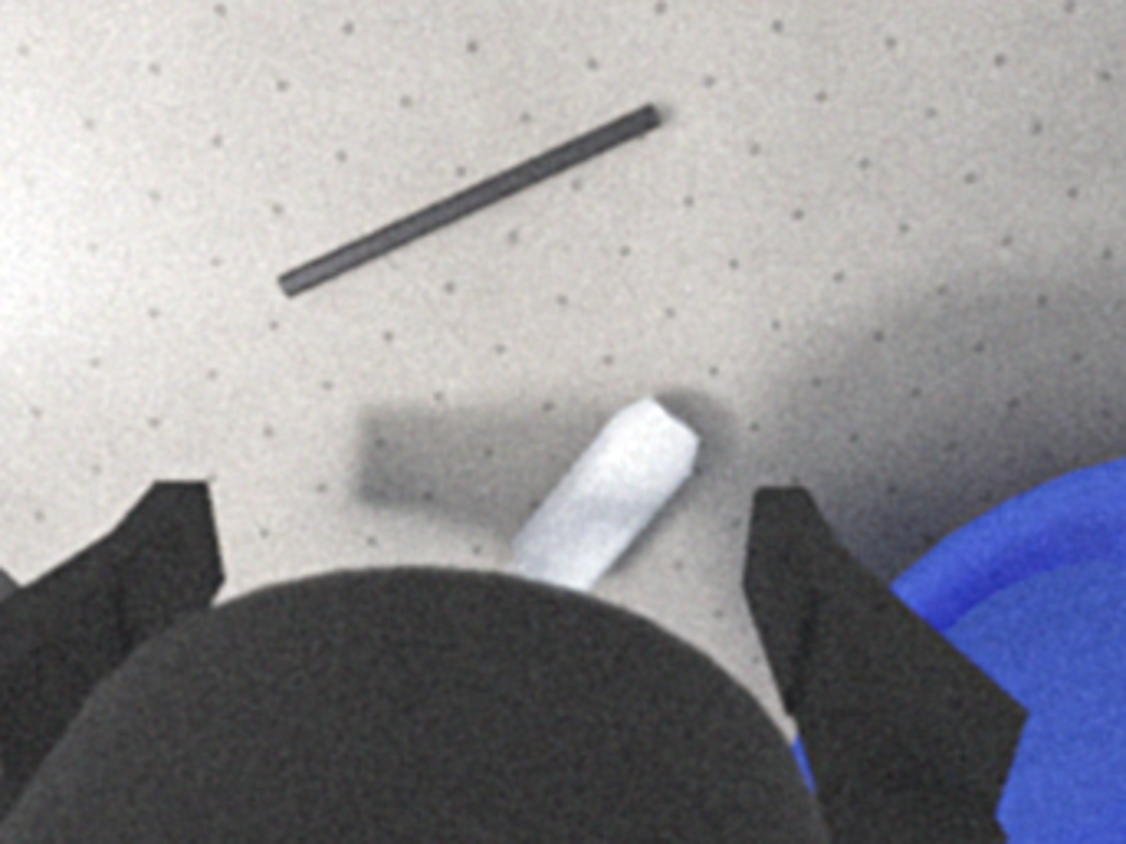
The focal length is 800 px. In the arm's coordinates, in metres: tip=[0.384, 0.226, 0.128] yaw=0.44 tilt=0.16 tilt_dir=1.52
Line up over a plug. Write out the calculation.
Plug: pixel (605, 497)
Where the gripper would land: (483, 461)
Offset right in the image: about 0.024 m
Offset up in the image: about -0.003 m
Image right, in the arm's axes = (cos(yaw), sin(yaw)) = (cos(0.44), sin(0.44)) = (0.905, 0.426)
Image up, in the arm's axes = (-sin(yaw), cos(yaw)) = (-0.426, 0.905)
Move = offset right * image right + offset up * image up = 0.024 * (0.905, 0.426) + (-0.003) * (-0.426, 0.905) = (0.023, 0.008) m
Goal = tip + move = (0.384, 0.226) + (0.023, 0.008) = (0.407, 0.234) m
Length of the move = sqrt(0.023^2 + 0.008^2) = 0.024 m
Lined up already (within 0.02 m)? 0.024 >= 0.02, so no
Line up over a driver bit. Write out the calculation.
Driver bit: pixel (471, 201)
Where the gripper would land: (483, 461)
Offset right in the image: about -0.002 m
Offset up in the image: about 0.053 m
Image right, in the arm's axes = (cos(yaw), sin(yaw)) = (cos(0.44), sin(0.44)) = (0.905, 0.426)
Image up, in the arm's axes = (-sin(yaw), cos(yaw)) = (-0.426, 0.905)
Move = offset right * image right + offset up * image up = -0.002 * (0.905, 0.426) + 0.053 * (-0.426, 0.905) = (-0.024, 0.047) m
Goal = tip + move = (0.384, 0.226) + (-0.024, 0.047) = (0.360, 0.273) m
Length of the move = sqrt((-0.024)^2 + 0.047^2) = 0.053 m
Lined up already (within 0.02 m)? 0.053 >= 0.02, so no
